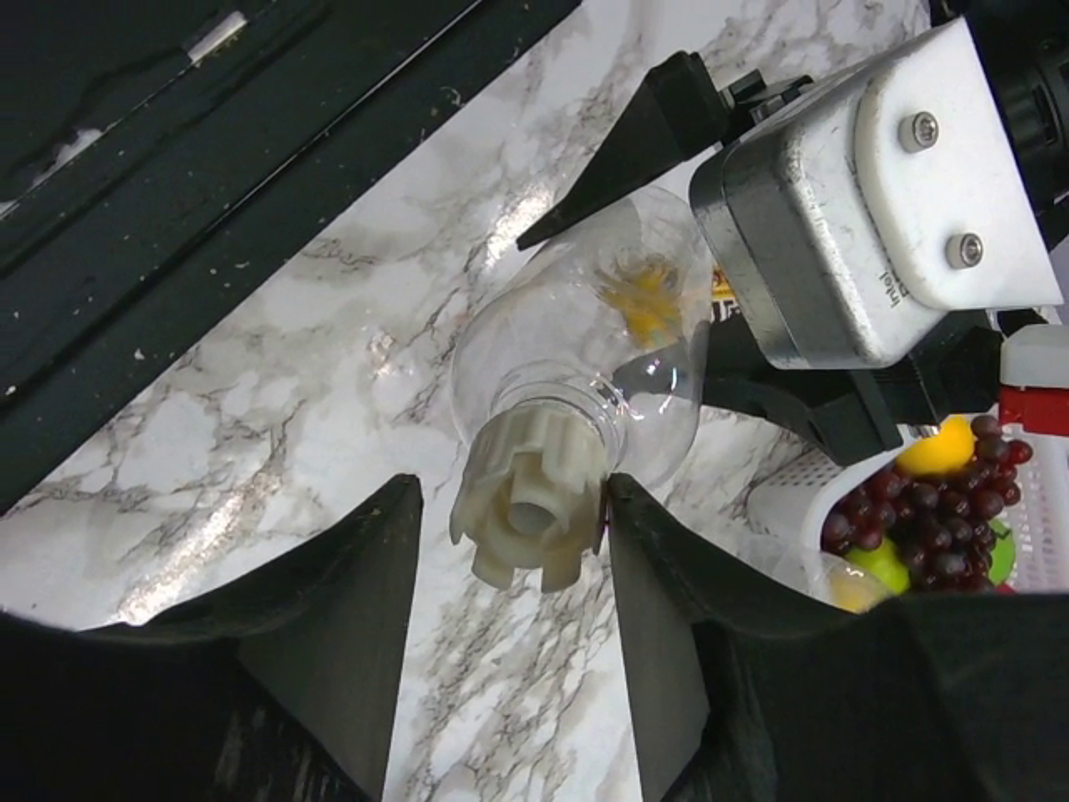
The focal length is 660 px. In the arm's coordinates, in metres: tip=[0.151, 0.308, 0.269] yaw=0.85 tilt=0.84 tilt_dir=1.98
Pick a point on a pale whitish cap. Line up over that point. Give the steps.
Pale whitish cap: pixel (528, 500)
Spot straight below the gripper: (512, 491)
Offset right in the picture ≈ -0.005 m (as if seen from straight overhead; perspective puts the point's pixel right of the landing spot)
Offset up in the picture ≈ 0.004 m
Picture right, in the arm's axes = (cos(yaw), sin(yaw)) = (cos(0.85), sin(0.85)) = (0.660, 0.751)
Picture up, in the arm's axes = (-sin(yaw), cos(yaw)) = (-0.751, 0.660)
Move = offset right * picture right + offset up * picture up = -0.005 * (0.660, 0.751) + 0.004 * (-0.751, 0.660) = (-0.006, -0.001) m
Goal = tip + move = (0.151, 0.308) + (-0.006, -0.001) = (0.145, 0.307) m
Length of the move = sqrt((-0.006)^2 + (-0.001)^2) = 0.006 m
Lined up before moving (within 0.02 m)? 0.006 < 0.02, so yes
